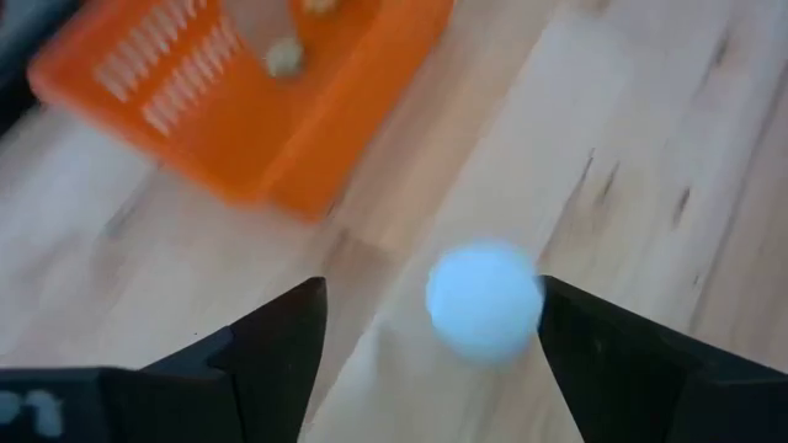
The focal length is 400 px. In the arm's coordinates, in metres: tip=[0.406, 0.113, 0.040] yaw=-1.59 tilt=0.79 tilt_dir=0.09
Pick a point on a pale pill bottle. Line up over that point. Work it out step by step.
Pale pill bottle: pixel (484, 302)
Where the gripper would land: (433, 295)
Offset right in the picture ≈ 0.012 m
Offset up in the picture ≈ -0.008 m
Picture right, in the arm's axes = (cos(yaw), sin(yaw)) = (cos(-1.59), sin(-1.59)) = (-0.019, -1.000)
Picture up, in the arm's axes = (-sin(yaw), cos(yaw)) = (1.000, -0.019)
Move = offset right × picture right + offset up × picture up = 0.012 × (-0.019, -1.000) + (-0.008) × (1.000, -0.019) = (-0.008, -0.012) m
Goal = tip + move = (0.406, 0.113) + (-0.008, -0.012) = (0.398, 0.101) m
Distance to move = √((-0.008)² + (-0.012)²) = 0.014 m
Lined up already (within 0.02 m)? 0.014 < 0.02, so yes
